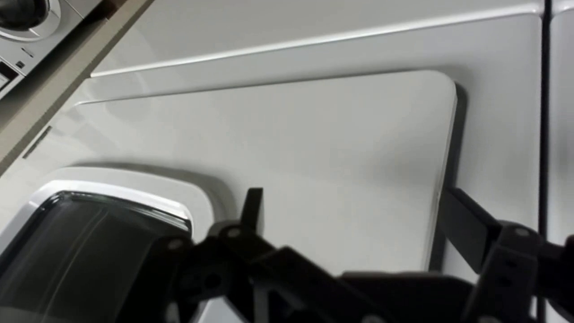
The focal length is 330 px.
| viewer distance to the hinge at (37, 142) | 520 mm |
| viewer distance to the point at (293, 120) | 277 mm |
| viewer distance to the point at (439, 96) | 226 mm |
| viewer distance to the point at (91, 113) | 484 mm |
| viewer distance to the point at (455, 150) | 213 mm |
